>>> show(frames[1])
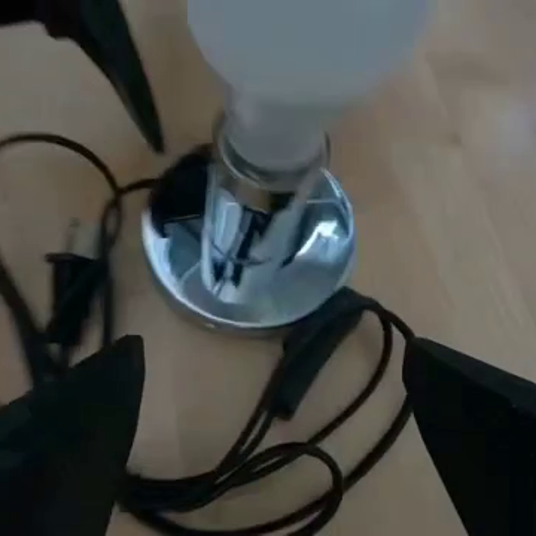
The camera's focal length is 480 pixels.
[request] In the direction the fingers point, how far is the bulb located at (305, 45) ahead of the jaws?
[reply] 0.8 cm
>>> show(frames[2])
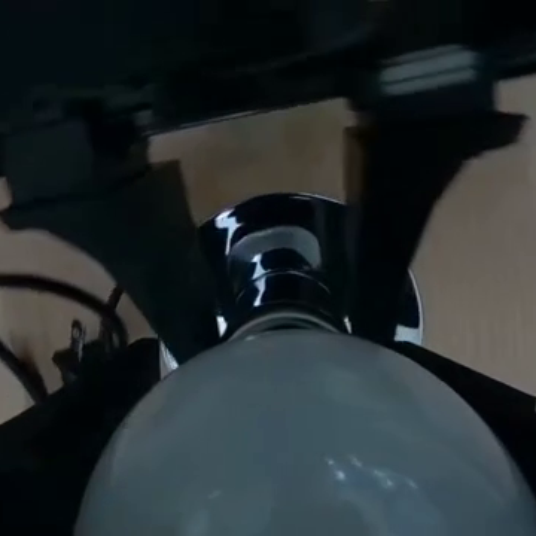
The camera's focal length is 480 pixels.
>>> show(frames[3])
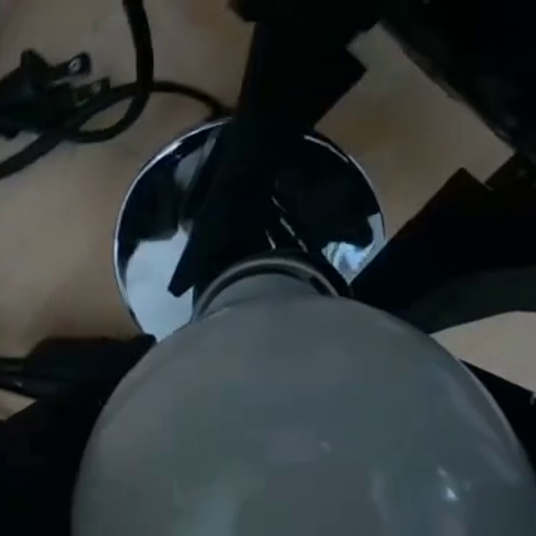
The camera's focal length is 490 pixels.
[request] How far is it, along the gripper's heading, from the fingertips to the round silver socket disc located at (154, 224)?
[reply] 7.2 cm
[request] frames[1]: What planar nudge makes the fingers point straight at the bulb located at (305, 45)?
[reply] 0.5 cm right / 6.4 cm up
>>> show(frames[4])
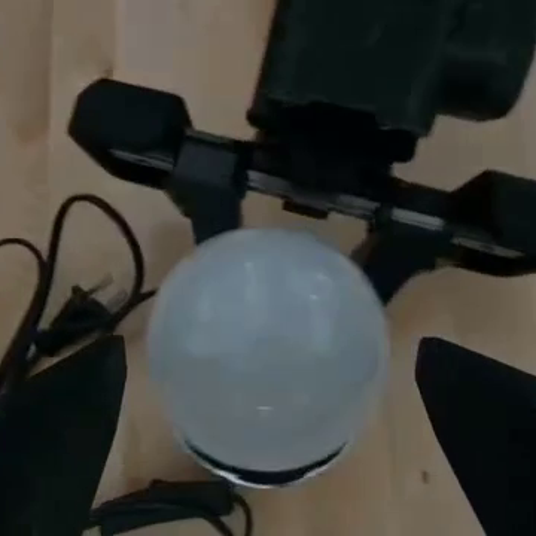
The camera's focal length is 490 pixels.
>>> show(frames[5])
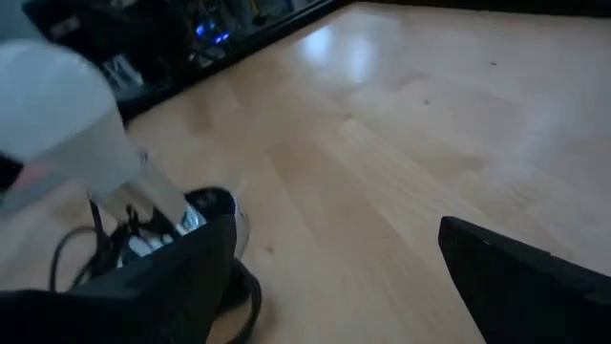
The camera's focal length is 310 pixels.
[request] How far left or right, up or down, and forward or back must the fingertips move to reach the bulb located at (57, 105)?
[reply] 13.0 cm left / 3.5 cm up / 5.2 cm forward
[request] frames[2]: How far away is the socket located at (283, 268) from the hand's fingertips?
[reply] 6.2 cm
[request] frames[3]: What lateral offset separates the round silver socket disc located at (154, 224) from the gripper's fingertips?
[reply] 3.6 cm left
